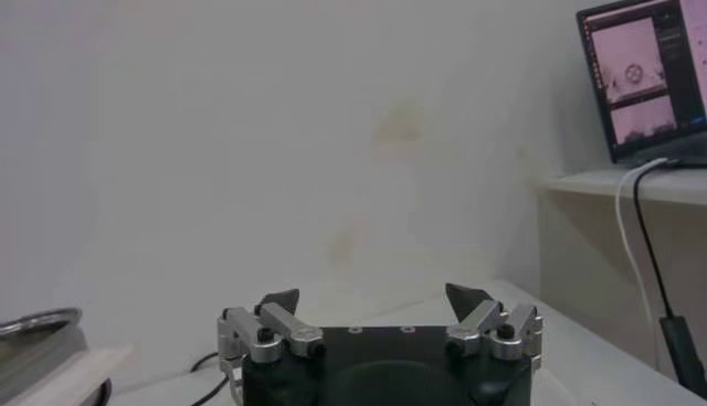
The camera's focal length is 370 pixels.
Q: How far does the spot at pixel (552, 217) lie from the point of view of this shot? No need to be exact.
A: ~70 cm.
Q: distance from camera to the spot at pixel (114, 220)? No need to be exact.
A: ~61 cm.
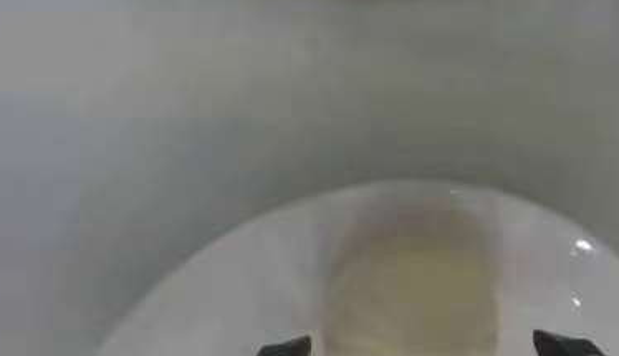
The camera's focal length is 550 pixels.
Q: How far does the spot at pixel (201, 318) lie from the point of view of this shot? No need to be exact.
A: ~23 cm.
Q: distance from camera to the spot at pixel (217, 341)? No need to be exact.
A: ~24 cm.
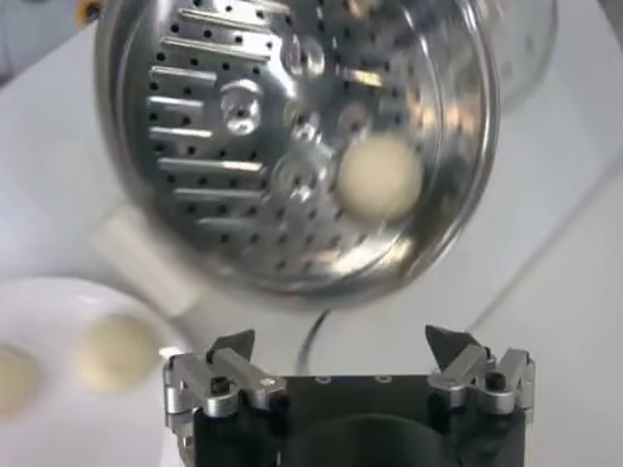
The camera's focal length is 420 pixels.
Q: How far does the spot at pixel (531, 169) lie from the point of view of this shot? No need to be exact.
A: ~62 cm.
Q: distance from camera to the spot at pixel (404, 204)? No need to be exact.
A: ~36 cm.
